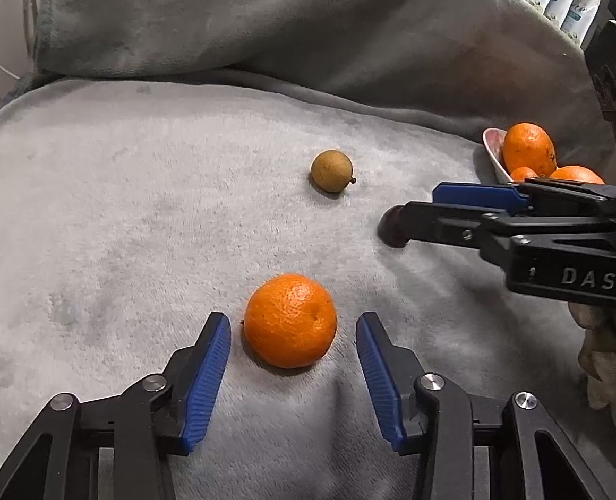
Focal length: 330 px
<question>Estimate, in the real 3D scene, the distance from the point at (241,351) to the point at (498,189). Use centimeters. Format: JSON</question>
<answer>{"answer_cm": 15.5}</answer>
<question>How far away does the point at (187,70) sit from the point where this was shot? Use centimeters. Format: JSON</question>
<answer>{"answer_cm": 24.3}</answer>
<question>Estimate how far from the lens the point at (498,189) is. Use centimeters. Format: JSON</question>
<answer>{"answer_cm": 15.8}</answer>
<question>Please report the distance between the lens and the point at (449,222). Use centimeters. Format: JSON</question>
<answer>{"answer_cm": 13.9}</answer>
